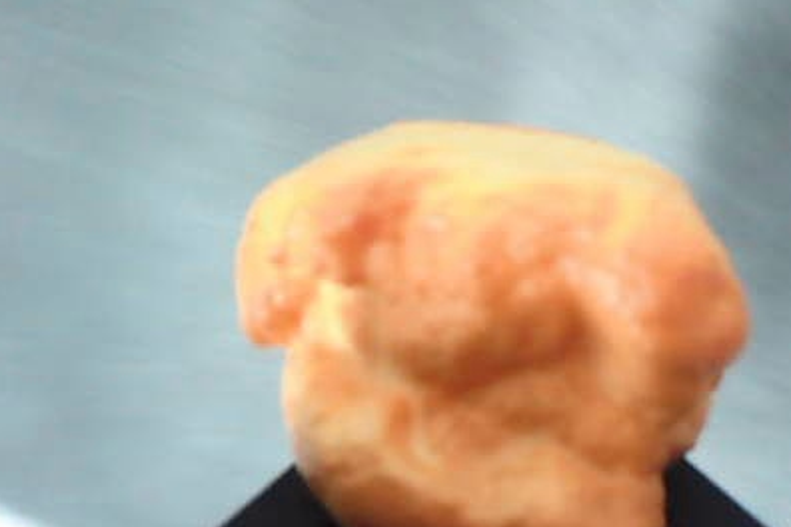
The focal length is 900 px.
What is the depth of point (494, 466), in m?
0.077
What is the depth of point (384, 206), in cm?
8.4
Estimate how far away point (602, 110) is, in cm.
23.2
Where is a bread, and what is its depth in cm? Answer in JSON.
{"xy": [506, 310], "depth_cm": 7.8}
